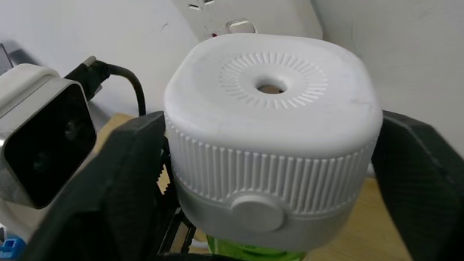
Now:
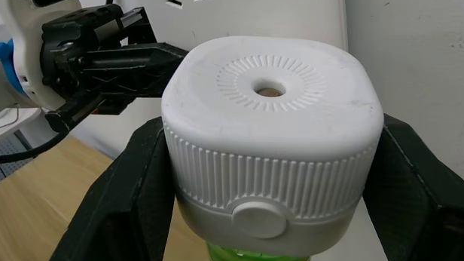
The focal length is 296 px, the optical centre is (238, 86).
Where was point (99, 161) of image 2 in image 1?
hidden
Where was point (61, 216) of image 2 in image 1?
hidden
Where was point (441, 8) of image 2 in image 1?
out of view
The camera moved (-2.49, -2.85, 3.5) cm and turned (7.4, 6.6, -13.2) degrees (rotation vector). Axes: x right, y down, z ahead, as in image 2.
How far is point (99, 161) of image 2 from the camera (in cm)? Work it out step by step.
Same point in image 1: hidden, so can't triangulate
Depth by eye ≈ 48.7 cm
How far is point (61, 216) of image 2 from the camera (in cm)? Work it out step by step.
Same point in image 1: hidden, so can't triangulate
Depth by eye ≈ 39.9 cm
